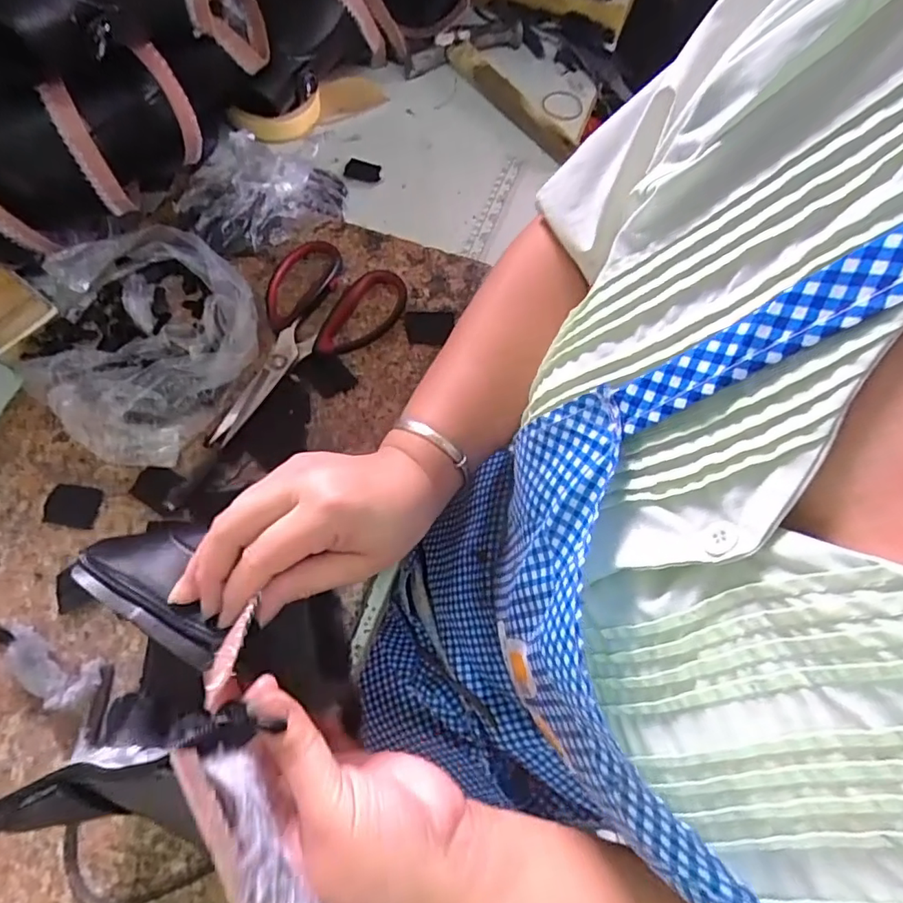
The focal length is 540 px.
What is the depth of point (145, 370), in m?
0.372
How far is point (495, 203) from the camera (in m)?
0.511
